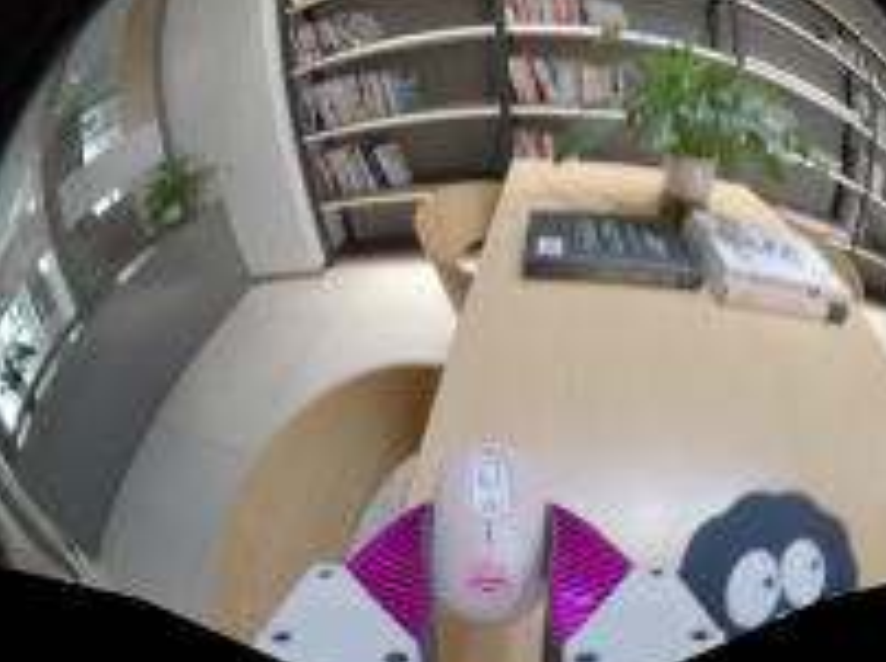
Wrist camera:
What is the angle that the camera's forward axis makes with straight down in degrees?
52 deg

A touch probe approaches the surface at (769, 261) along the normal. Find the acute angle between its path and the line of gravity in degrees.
0 deg

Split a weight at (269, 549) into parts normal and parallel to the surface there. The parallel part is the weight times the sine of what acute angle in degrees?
68 deg

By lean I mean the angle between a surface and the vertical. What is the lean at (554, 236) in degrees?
90 deg

